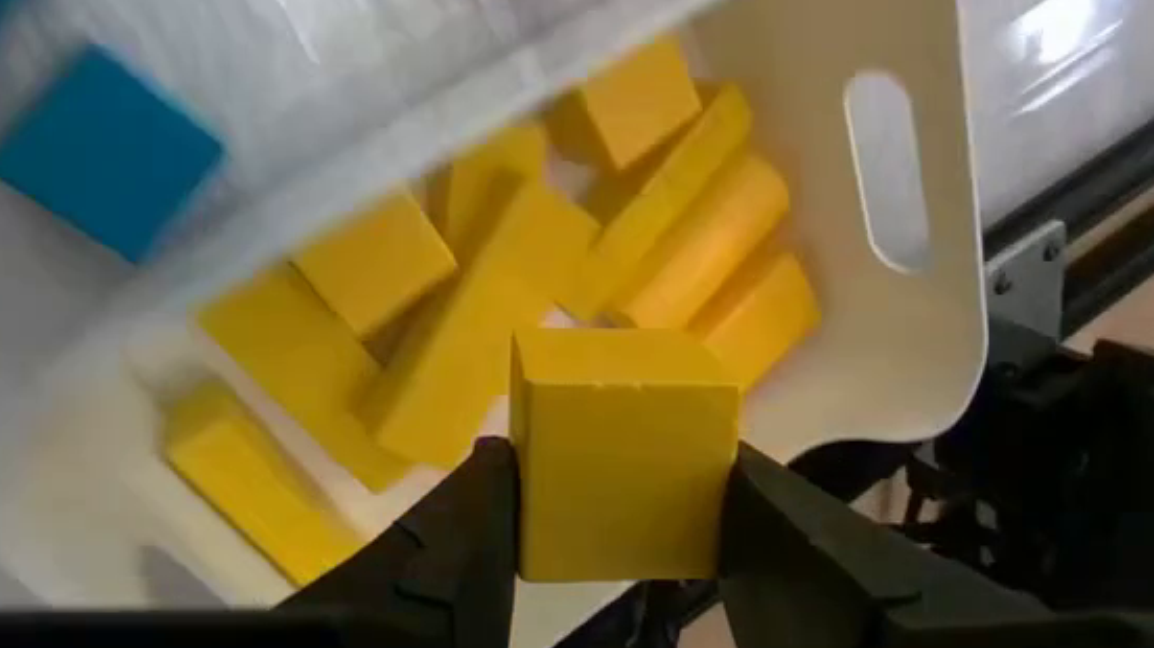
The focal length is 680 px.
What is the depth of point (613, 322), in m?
0.192
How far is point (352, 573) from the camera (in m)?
0.064
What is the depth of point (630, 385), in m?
0.090
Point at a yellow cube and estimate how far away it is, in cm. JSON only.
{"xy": [626, 396], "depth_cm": 9.0}
